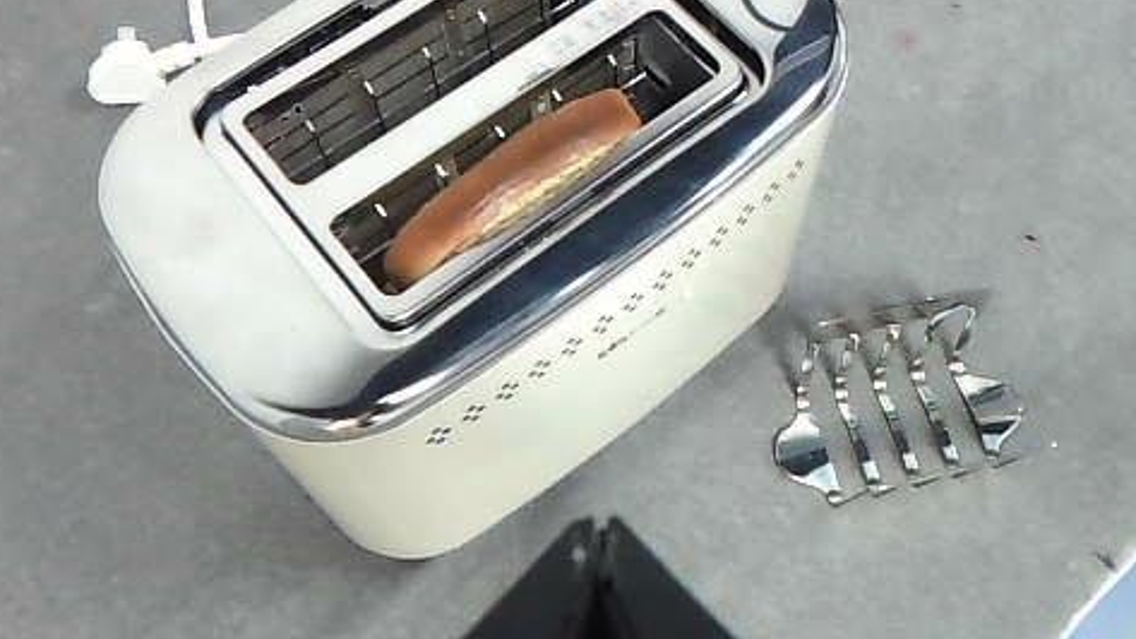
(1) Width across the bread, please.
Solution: 0.9 inches
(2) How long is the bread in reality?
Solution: 3.8 inches
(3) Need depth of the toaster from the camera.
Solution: 13.0 inches
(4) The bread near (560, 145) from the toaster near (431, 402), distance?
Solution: 3.6 inches
